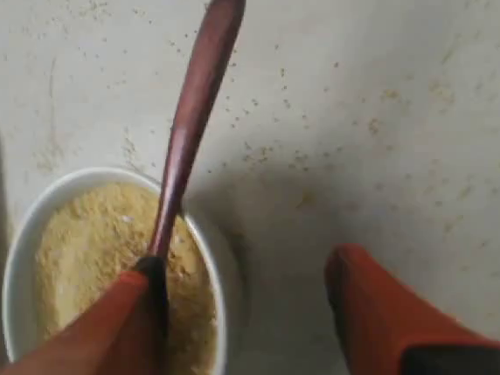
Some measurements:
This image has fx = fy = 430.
Operator: does the gripper's pointing line pass within 5 cm of the handle located at (220, 25)
1. No
2. Yes
Robot: 1
Operator: Going 9 cm along the direction the fingers point: short of the handle located at (220, 25) still?
1. Yes
2. No
Robot: 2
